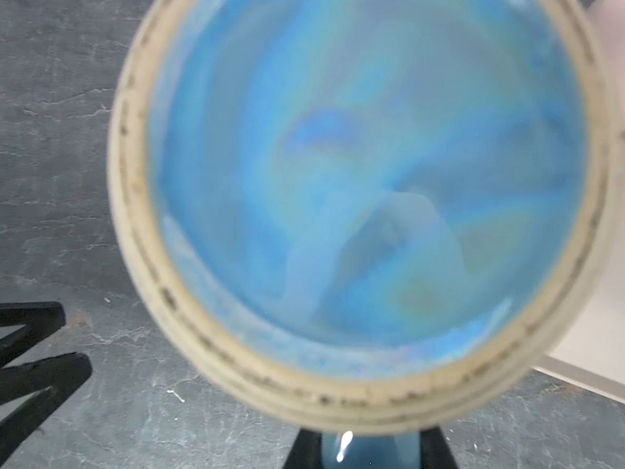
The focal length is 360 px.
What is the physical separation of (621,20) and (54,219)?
442 mm

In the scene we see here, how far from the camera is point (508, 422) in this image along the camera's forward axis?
0.768ft

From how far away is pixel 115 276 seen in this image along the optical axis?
0.315 m

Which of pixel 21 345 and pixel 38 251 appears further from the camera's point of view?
pixel 38 251

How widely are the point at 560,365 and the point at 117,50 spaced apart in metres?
0.462

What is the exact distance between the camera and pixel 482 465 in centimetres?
23.3

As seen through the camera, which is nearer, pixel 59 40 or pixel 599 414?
pixel 599 414

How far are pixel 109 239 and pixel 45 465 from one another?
15.6cm

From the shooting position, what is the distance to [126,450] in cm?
28.4

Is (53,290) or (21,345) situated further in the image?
(53,290)

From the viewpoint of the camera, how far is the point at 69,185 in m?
0.343

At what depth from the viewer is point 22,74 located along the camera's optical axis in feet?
1.249

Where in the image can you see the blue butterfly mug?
[355,166]

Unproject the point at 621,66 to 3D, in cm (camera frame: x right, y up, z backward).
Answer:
(19.4, 9.9, -19.0)

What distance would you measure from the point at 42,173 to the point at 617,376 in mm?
487

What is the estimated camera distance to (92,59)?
1.215 ft

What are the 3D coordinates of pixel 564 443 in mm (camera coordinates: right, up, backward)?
(174, -135, -224)

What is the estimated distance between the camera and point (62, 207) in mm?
339
